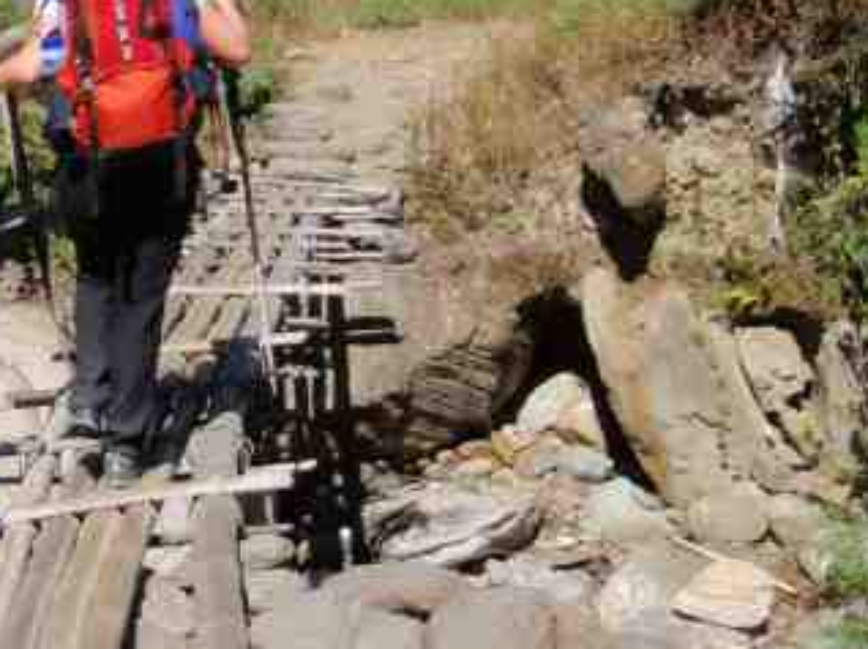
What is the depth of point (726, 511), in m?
9.062
